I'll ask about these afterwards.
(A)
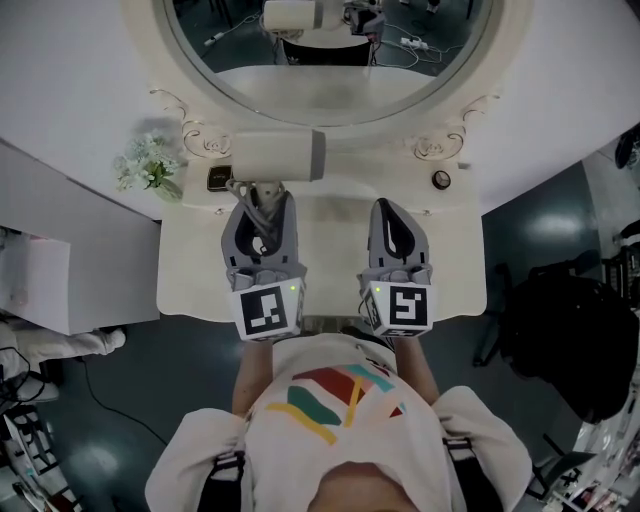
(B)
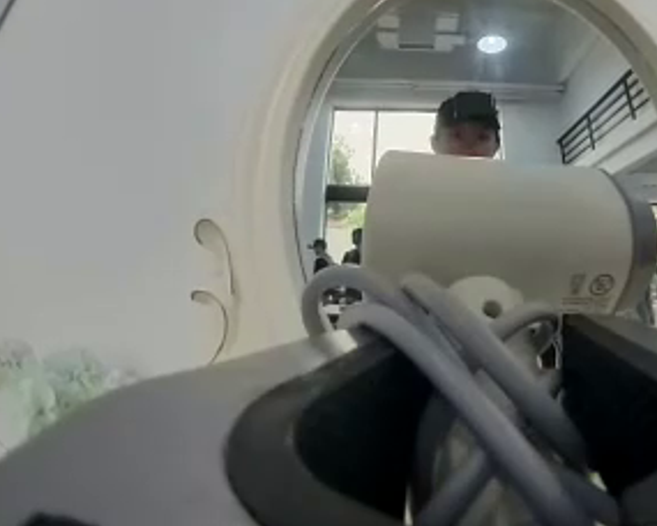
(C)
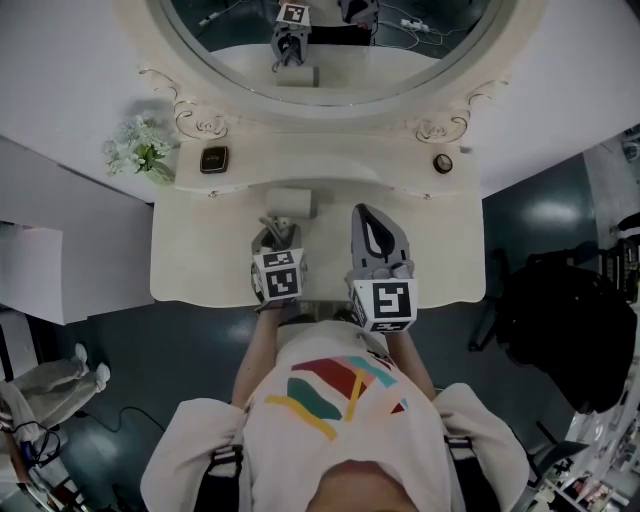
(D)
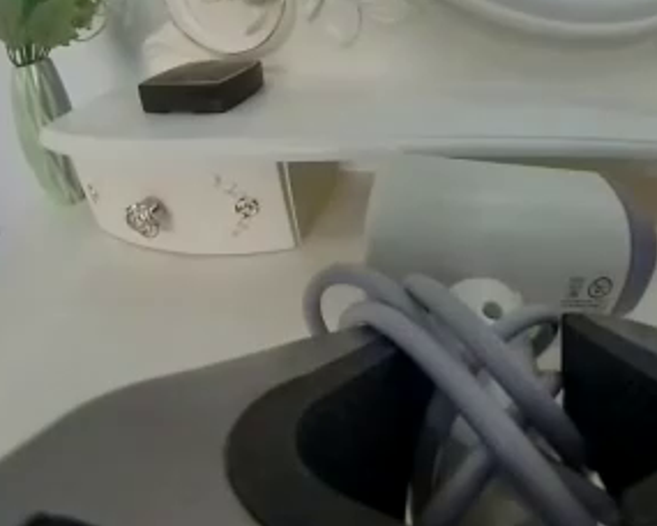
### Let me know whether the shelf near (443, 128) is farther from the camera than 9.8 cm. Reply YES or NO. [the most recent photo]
YES

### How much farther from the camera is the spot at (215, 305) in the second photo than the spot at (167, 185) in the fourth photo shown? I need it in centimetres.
11.9

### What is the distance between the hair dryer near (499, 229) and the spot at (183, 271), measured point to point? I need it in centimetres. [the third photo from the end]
31.5

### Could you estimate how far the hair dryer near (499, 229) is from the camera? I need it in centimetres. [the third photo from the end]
11.4

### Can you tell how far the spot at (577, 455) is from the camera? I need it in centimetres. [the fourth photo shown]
7.6

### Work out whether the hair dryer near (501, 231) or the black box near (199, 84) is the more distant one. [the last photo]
black box

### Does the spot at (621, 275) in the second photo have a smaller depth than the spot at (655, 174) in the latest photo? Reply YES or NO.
YES

